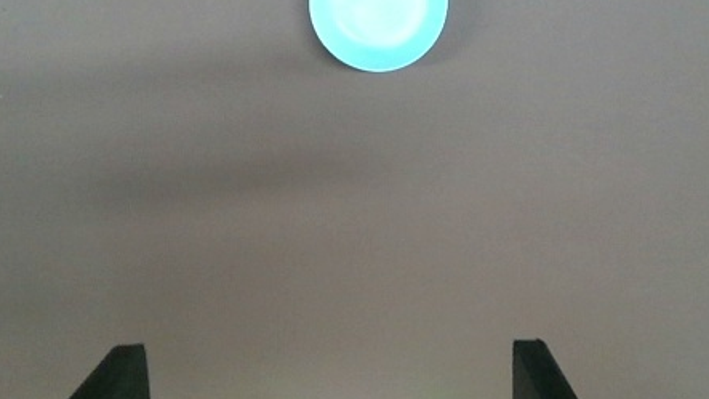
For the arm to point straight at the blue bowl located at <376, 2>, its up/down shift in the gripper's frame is 126 millimeters up.
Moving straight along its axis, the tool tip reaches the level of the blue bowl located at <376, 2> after 431 millimeters.
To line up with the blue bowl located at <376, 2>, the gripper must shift right.
